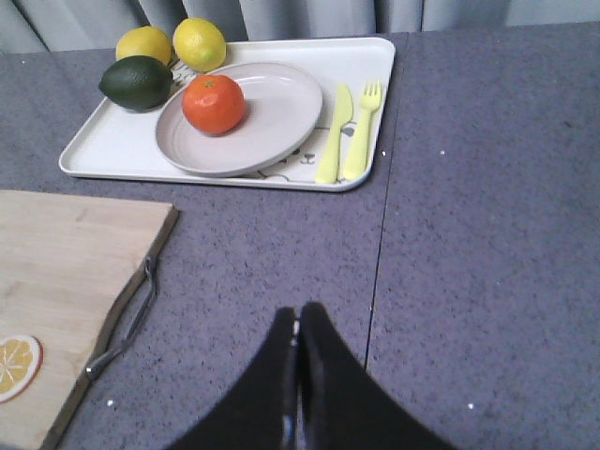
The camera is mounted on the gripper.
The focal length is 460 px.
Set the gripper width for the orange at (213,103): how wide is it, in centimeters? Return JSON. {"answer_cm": 7.0}
